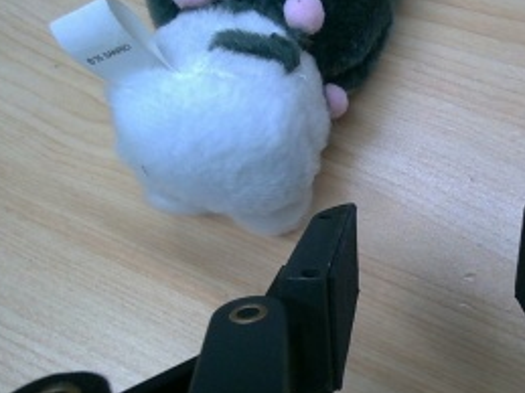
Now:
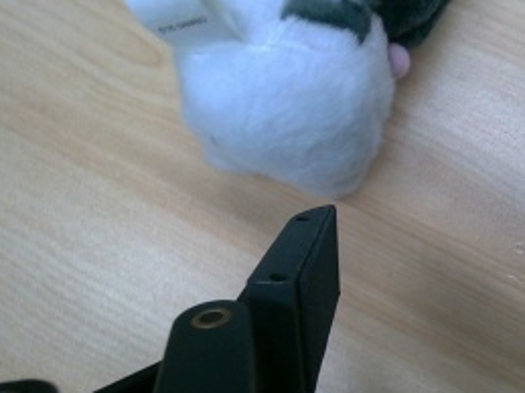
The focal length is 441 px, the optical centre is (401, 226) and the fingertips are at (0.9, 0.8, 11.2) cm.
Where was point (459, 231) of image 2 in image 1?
[408, 263]
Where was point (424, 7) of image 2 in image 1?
[356, 48]
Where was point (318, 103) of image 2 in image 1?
[244, 124]
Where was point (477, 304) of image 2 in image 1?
[430, 336]
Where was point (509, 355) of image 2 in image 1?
[468, 389]
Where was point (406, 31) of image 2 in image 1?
[341, 72]
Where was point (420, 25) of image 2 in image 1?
[355, 66]
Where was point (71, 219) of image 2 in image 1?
[8, 274]
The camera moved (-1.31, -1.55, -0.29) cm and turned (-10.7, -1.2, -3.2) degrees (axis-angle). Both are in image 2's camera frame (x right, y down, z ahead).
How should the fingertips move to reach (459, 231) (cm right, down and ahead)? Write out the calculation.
Same point in image 1: (408, 263)
Lens distortion: small
Without the rotation = (408, 263) rotated by (10.7, 1.2, 3.2) degrees = (418, 181)
Disparity in y = 181 - 231 = -50 px
Pixels from centre = 181 - 226 = -45 px
Depth = (focal length * move down - pixels from centre * move ahead) / disparity = (441 * (-1.55) - (-45) * (-0.29)) / (-50) = (-683.55 - 13.05) / (-50) = -696.6 / (-50) = 13.9 cm
Right of the camera = (x - centre x) * depth / focal length = (459 - 401) * 13.9 / 441 = 1.8 cm
Down from the camera = (y - centre y) * depth / focal length = (231 - 226) * 13.9 / 441 = 0.2 cm
Offset = (right, down, depth) - fingertips = (1.8, 0.2, 13.9) - (0.9, 0.8, 11.2) = (0.9, -0.6, 2.7) cm
Is that point where the fingertips would close? no
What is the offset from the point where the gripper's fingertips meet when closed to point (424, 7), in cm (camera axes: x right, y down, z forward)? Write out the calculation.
Same point in image 1: (356, 48)
Lens distortion: small
Without the rotation = (356, 48) rotated by (10.7, 1.2, 3.2) degrees = (375, -59)
Disparity in y = -59 - 7 = -66 px
Pixels from centre = -59 - 226 = -285 px
Depth = (focal length * move down - pixels from centre * move ahead) / disparity = (441 * (-1.55) - (-285) * (-0.29)) / (-66) = (-683.55 - 82.65) / (-66) = -766.2 / (-66) = 11.6 cm
Right of the camera = (x - centre x) * depth / focal length = (424 - 401) * 11.6 / 441 = 0.6 cm
Down from the camera = (y - centre y) * depth / focal length = (7 - 226) * 11.6 / 441 = -5.8 cm
Offset = (right, down, depth) - fingertips = (0.6, -5.8, 11.6) - (0.9, 0.8, 11.2) = (-0.3, -6.6, 0.4) cm
Is that point where the fingertips would close? no
